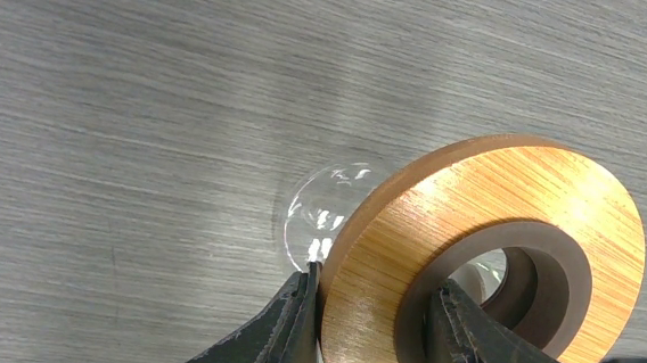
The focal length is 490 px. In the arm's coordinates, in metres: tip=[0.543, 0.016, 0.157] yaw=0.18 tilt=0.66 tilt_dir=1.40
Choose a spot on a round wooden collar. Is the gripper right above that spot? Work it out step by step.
Round wooden collar: at (498, 192)
Going straight down, the gripper lands at: (375, 280)
Error right in the picture ≈ 0.024 m
Error up in the picture ≈ 0.031 m
Picture right, in the arm's axes = (cos(yaw), sin(yaw)) = (cos(0.18), sin(0.18)) = (0.984, 0.179)
Picture up, in the arm's axes = (-sin(yaw), cos(yaw)) = (-0.179, 0.984)
Move = error right × picture right + error up × picture up = 0.024 × (0.984, 0.179) + 0.031 × (-0.179, 0.984) = (0.018, 0.035) m
New position = tip + move = (0.543, 0.016) + (0.018, 0.035) = (0.561, 0.051) m
Distance to move = √(0.018² + 0.035²) = 0.039 m
Lined up (within 0.02 m)? 0.039 ≥ 0.02, so no
